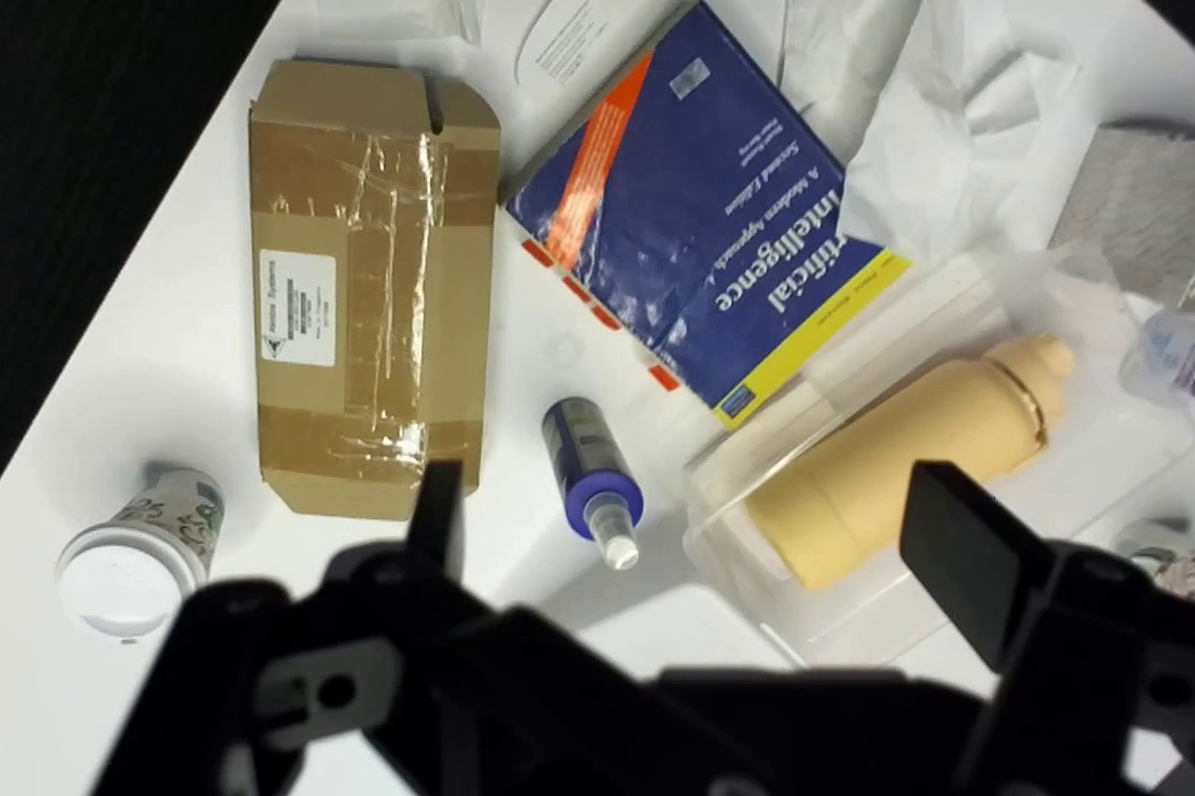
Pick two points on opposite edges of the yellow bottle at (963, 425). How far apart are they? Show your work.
True span ≈ 26.2 cm
Endpoints: (773, 544), (1073, 358)
Span in pixels = √((1073 − 773)² + (544 − 358)²) = 353 px
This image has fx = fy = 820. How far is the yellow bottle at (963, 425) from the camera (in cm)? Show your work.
Distance = focal length × true span / span in pixels = 820 × 26.2 / 353 = 60.9 cm
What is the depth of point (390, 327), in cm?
54.1
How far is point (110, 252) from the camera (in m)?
1.332
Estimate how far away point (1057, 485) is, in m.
0.646
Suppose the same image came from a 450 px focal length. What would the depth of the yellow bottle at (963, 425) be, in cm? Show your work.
Distance = focal length × true span / span in pixels = 450 × 26.2 / 353 = 33.4 cm
